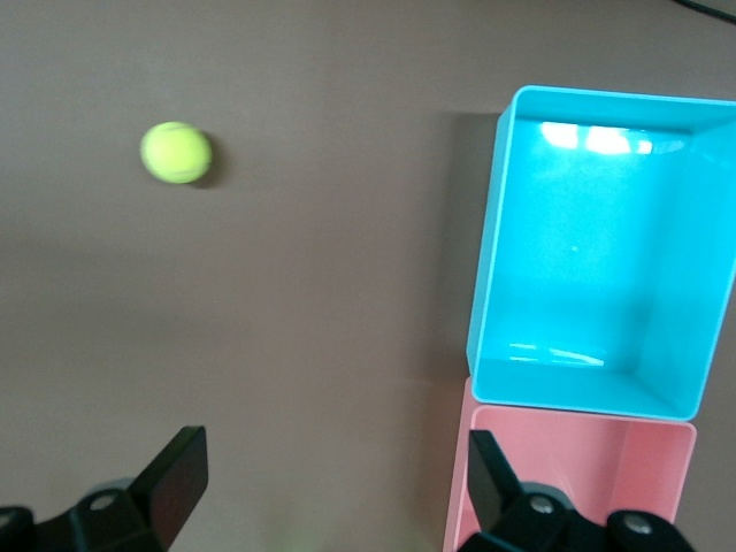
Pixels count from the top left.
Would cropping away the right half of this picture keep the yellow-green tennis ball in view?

Yes

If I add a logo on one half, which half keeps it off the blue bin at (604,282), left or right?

Left

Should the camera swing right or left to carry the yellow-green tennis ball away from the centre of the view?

Right

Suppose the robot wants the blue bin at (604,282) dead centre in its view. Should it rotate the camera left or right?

Right

